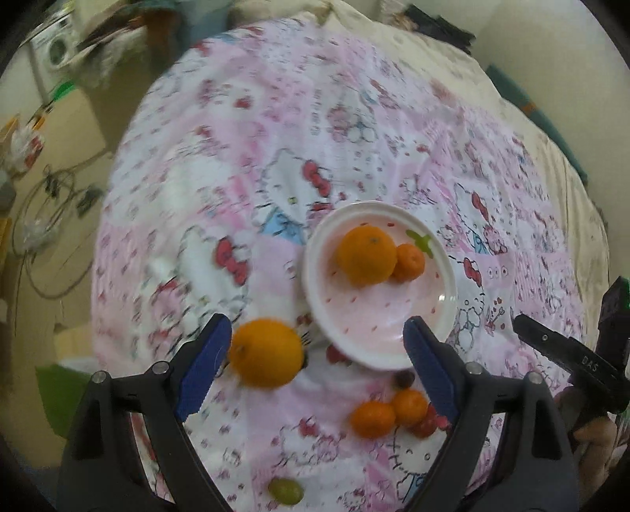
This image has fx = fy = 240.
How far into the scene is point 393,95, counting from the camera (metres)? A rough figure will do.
0.45
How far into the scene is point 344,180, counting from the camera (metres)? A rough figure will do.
0.31
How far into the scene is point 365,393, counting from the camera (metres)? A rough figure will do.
0.22
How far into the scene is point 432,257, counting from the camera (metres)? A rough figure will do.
0.29
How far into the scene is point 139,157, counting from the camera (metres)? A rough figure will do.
0.23
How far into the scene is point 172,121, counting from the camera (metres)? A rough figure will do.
0.25
